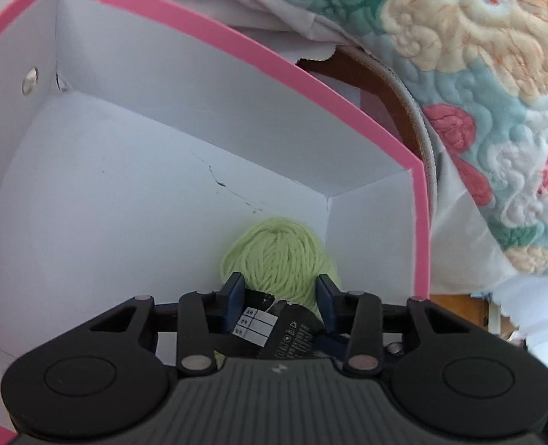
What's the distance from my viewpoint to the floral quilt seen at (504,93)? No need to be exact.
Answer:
118 mm
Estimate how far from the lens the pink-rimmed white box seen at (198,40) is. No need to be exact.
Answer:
129 mm
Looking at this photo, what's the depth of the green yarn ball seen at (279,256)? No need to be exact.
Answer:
152 mm
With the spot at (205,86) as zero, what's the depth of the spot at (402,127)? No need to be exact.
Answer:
39 mm
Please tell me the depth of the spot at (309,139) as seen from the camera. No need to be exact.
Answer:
199 mm
